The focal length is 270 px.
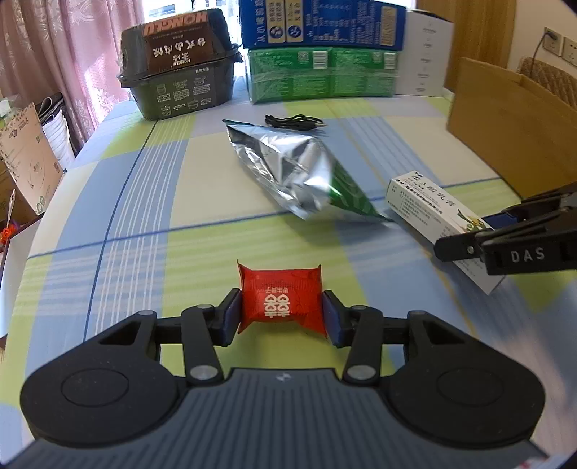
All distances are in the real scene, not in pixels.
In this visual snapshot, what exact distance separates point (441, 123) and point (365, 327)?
1.418 feet

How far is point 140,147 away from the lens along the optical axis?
13.22 inches

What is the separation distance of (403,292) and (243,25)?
0.396 meters

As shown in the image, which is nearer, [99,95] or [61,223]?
[61,223]

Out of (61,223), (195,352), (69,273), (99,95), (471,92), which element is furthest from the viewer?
(99,95)

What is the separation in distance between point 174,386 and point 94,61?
1.524 metres

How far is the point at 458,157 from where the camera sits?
303mm

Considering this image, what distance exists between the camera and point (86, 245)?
0.219 metres

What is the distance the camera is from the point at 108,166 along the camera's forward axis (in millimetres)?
310

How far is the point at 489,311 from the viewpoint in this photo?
0.528 feet

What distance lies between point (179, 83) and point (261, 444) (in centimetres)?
43.7

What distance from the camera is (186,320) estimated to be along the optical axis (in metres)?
0.089

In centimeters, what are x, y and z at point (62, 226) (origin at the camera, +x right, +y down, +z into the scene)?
(-25.8, -0.6, 23.7)

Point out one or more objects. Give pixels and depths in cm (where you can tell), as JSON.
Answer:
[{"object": "brown cardboard box", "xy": [511, 126]}, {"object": "black food tub", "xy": [179, 61], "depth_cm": 31.8}, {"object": "table", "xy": [151, 201], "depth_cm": 25.7}, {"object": "small red candy packet", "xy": [281, 299], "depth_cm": 14.1}]

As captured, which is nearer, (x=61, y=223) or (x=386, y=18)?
(x=61, y=223)

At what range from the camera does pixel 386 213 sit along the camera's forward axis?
0.237 meters

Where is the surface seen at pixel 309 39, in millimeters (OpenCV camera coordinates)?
(41, -297, 339)

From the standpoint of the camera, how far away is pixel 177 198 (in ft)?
0.848
